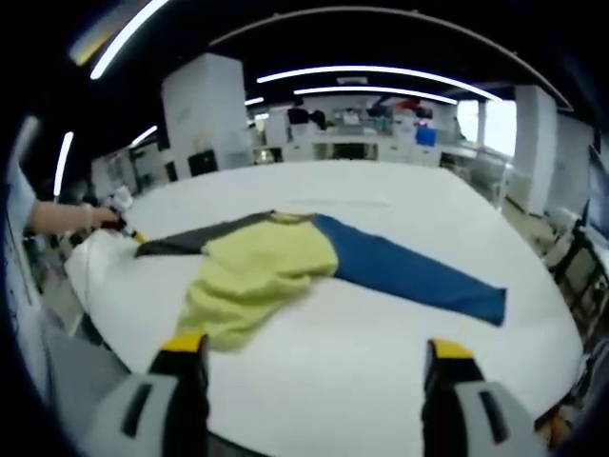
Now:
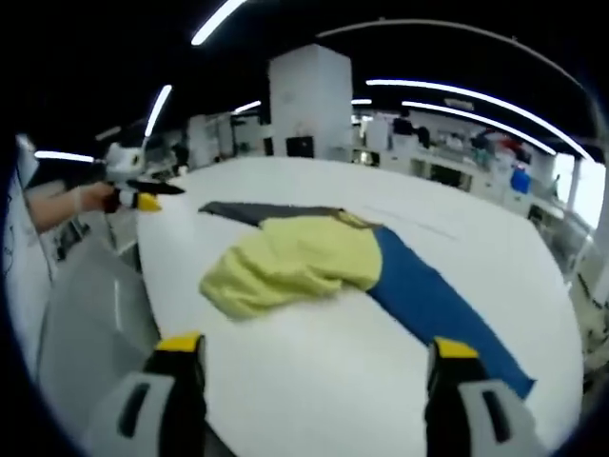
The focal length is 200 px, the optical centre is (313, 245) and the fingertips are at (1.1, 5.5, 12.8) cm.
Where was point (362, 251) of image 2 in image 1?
[311, 243]
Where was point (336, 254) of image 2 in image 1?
[290, 253]
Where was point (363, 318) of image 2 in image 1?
[342, 300]
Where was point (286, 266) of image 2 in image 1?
[253, 280]
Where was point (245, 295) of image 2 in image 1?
[229, 324]
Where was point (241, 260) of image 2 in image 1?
[208, 291]
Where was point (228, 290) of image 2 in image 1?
[209, 326]
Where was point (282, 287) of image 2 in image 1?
[258, 301]
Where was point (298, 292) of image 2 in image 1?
[276, 300]
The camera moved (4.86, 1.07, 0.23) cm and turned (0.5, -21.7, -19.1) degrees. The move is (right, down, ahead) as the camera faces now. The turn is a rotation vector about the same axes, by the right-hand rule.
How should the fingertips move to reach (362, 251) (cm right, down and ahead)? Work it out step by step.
Same point in image 1: (311, 243)
Lens distortion: small
With the camera's turn undone = (311, 243) rotated by (-0.5, 21.7, 19.1) degrees = (389, 257)
Disparity in x = 389 − 362 = 27 px
Pixels from centre = 389 − 313 = 76 px
Depth = (focal length × move right − pixels from centre × move ahead) ÷ disparity = (200 × 4.86 − 76 × 0.23) ÷ 27 = (972 − 17.48) ÷ 27 = 954.52 ÷ 27 = 35.4 cm
Right of the camera ≈ 8.8 cm
Down from the camera ≈ 1.1 cm
From the fingertips = (right, down, depth) − fingertips = (8.8, 1.1, 35.4) − (1.1, 5.5, 12.8) = (7.7, -4.4, 22.6) cm
If I closed now, would that point be between the fingertips? no
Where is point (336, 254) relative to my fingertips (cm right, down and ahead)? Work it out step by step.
Same point in image 1: (290, 253)
Lens distortion: small
With the camera's turn undone = (290, 253) rotated by (-0.5, 21.7, 19.1) degrees = (364, 260)
Disparity in x = 364 − 336 = 28 px
Pixels from centre = 364 − 313 = 51 px
Depth = (focal length × move right − pixels from centre × move ahead) ÷ disparity = (200 × 4.86 − 51 × 0.23) ÷ 28 = (972 − 11.73) ÷ 28 = 960.27 ÷ 28 = 34.3 cm
Right of the camera = (x − centre x) × depth ÷ focal length = (336 − 313) × 34.3 ÷ 200 = 3.9 cm
Down from the camera = (y − centre y) × depth ÷ focal length = (254 − 245) × 34.3 ÷ 200 = 1.5 cm
From the fingertips = (right, down, depth) − fingertips = (3.9, 1.5, 34.3) − (1.1, 5.5, 12.8) = (2.8, -4.0, 21.5) cm
If I closed now, would that point be between the fingertips? no
